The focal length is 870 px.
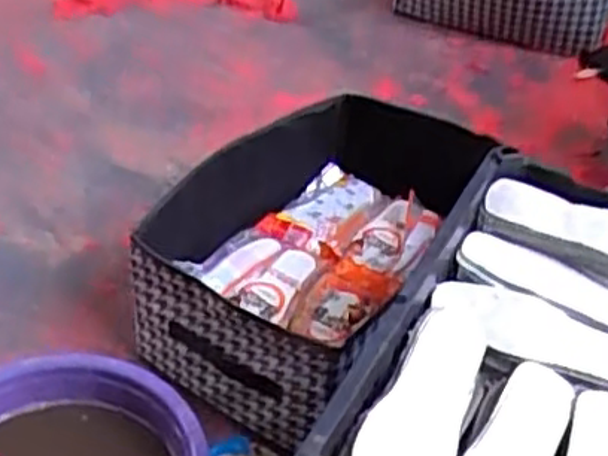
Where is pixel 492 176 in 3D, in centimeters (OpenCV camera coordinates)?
(19.3, -5.3, 89.8)

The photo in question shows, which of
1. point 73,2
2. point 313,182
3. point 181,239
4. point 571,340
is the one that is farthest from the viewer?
point 73,2

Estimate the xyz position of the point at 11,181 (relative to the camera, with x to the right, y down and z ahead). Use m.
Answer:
(-0.458, -0.073, 1.352)

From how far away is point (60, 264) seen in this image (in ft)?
3.937

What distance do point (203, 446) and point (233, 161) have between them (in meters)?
0.429

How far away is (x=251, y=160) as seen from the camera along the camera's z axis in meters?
1.164

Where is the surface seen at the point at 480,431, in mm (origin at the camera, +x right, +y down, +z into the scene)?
(144, 166, 714)

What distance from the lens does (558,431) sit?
2.391 ft

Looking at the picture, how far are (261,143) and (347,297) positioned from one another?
238 mm

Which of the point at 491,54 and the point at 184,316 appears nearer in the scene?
the point at 184,316

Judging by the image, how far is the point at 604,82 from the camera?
160.2cm

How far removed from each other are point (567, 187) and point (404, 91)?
0.678 metres

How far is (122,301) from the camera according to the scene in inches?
44.20

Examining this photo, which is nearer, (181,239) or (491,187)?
(491,187)

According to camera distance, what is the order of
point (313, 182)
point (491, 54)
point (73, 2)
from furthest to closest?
point (73, 2)
point (491, 54)
point (313, 182)

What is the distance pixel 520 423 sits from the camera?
0.726 metres

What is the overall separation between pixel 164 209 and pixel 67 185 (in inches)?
14.07

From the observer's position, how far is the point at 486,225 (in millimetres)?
883

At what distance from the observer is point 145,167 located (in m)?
1.476

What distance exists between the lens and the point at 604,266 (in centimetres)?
85.4

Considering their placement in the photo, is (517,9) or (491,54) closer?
(517,9)

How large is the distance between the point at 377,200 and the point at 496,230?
37.6 cm

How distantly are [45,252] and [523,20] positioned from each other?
91.1 centimetres
